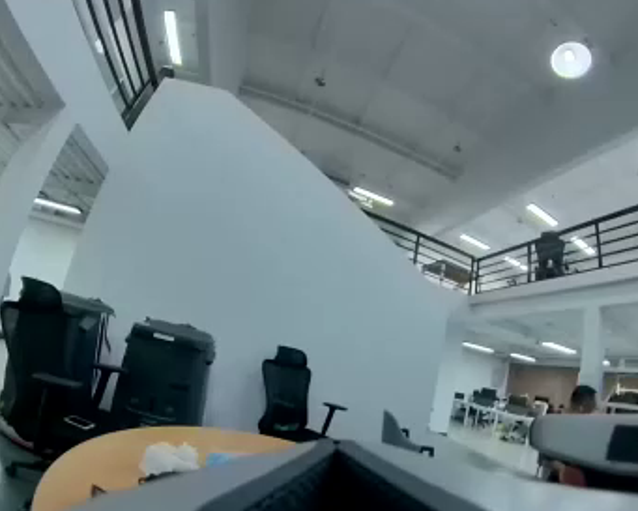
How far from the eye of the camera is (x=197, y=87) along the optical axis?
9.415 ft

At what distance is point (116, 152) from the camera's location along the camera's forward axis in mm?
2471

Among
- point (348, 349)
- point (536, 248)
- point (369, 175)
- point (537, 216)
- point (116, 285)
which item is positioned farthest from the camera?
point (369, 175)

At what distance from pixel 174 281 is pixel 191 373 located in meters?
0.954

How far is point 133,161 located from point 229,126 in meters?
1.003

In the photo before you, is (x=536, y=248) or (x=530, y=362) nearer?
(x=536, y=248)

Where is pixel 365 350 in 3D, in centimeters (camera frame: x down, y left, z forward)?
(94.1, -46.2, 265.7)

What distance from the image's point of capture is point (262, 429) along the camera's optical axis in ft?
6.118

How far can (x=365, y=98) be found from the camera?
4.948 m

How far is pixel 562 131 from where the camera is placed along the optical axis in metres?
3.540

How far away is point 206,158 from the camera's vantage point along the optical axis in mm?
2668

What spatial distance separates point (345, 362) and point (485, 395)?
180.05 inches

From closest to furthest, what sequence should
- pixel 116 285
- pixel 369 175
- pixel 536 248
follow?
pixel 116 285 < pixel 536 248 < pixel 369 175

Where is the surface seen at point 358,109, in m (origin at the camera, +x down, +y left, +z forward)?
(-2.827, -0.720, 5.241)

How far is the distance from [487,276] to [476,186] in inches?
71.84

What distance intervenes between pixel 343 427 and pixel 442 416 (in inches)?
144.21

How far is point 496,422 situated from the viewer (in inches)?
173.67

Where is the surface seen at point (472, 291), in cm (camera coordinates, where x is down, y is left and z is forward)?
(59.2, -281.9, 474.9)

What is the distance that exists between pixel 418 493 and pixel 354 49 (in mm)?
5292

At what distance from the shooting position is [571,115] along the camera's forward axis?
11.026ft

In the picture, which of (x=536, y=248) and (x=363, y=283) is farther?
(x=536, y=248)

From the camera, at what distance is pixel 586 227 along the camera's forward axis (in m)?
3.128

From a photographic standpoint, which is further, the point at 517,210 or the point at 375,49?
the point at 517,210
